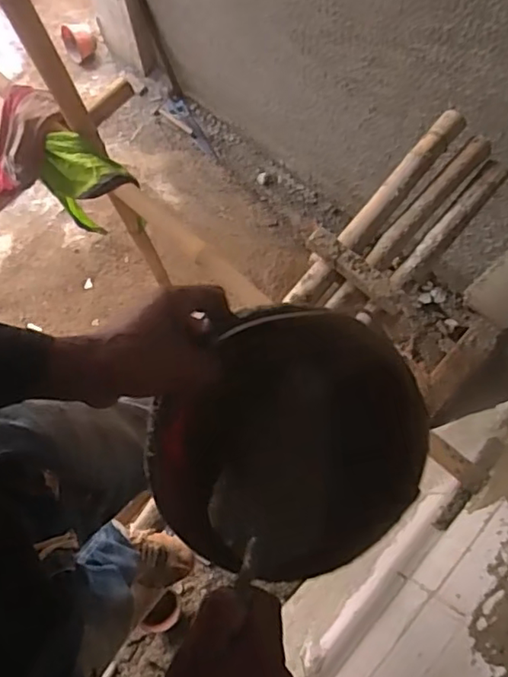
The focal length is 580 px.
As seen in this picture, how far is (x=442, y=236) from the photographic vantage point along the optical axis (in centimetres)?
136.1

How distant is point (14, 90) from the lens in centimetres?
156.2

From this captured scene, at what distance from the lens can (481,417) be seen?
1.69m

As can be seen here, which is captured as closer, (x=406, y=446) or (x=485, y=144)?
(x=406, y=446)

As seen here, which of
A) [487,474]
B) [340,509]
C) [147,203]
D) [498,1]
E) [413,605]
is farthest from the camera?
[498,1]

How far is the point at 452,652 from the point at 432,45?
1.92 m

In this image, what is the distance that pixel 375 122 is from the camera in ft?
8.54

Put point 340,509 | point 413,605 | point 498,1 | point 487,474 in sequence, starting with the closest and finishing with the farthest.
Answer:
1. point 340,509
2. point 413,605
3. point 487,474
4. point 498,1

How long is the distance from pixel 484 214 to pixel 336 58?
0.91 meters

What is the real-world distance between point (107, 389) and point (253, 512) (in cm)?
15.9

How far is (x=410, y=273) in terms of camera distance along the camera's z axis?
1365 millimetres

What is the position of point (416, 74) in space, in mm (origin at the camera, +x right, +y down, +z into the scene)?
(603, -983, 2205)

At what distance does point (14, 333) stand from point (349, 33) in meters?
2.27

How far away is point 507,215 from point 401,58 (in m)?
0.79

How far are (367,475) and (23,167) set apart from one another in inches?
55.01

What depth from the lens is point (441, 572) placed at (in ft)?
3.76

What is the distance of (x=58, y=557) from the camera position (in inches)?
18.12

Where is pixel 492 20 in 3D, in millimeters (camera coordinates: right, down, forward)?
(740, -986, 1848)

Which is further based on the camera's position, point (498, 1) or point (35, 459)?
point (498, 1)

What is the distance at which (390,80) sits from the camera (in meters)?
2.33

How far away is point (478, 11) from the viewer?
1.85 meters

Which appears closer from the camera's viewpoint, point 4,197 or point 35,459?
point 35,459

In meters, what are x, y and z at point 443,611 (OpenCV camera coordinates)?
(0.335, 0.482, 1.017)
